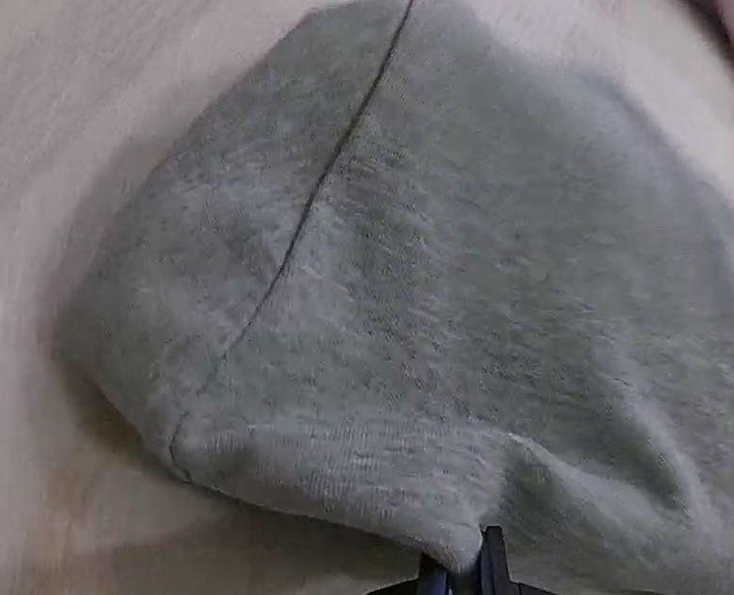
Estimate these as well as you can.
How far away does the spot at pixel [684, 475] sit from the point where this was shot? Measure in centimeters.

About 13.5 centimeters.

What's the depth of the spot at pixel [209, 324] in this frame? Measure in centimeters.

About 13.3 centimeters.

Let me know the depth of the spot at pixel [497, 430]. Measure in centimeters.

About 13.5 centimeters.

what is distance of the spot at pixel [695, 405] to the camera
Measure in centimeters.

About 14.9 centimeters.

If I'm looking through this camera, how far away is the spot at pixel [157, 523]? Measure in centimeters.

About 13.3 centimeters.

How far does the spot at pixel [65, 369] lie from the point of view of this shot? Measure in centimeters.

About 14.2 centimeters.

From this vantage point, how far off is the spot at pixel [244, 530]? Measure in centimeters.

About 14.0 centimeters.

